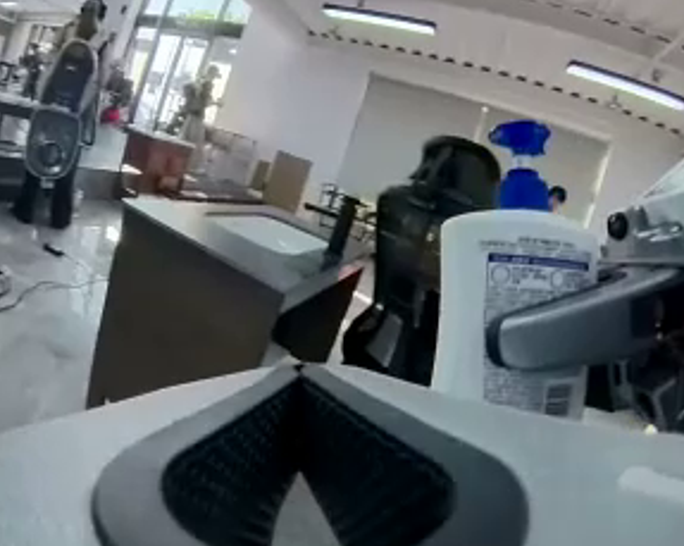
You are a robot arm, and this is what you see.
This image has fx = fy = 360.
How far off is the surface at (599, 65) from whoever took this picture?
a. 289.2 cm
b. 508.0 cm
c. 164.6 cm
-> a.
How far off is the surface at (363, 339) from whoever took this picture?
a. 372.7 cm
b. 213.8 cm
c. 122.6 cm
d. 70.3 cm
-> c.
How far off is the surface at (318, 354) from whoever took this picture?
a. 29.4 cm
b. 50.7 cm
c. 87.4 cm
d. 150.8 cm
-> d.
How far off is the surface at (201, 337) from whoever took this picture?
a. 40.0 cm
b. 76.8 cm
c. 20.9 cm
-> b.
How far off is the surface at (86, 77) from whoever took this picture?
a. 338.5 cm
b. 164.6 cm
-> b.
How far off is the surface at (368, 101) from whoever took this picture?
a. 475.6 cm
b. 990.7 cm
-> a.
